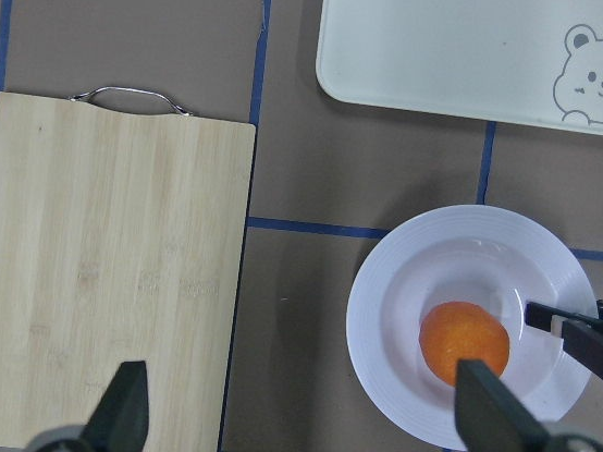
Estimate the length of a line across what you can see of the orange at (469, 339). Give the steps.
True span ≈ 7.5 cm
Edges: (421, 350), (505, 332)
Span in the image = √((505 − 421)² + (350 − 332)²) = 86 px
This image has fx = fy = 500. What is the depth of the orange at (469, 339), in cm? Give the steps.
Distance = focal length × true span ÷ span in the image = 500 × 7.5 ÷ 86 = 43.6 cm
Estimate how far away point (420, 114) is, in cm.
51.2
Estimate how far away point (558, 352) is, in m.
0.501
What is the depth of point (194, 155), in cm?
48.5
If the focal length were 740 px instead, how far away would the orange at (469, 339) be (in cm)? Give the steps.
Distance = focal length × true span ÷ span in the image = 740 × 7.5 ÷ 86 = 64.5 cm
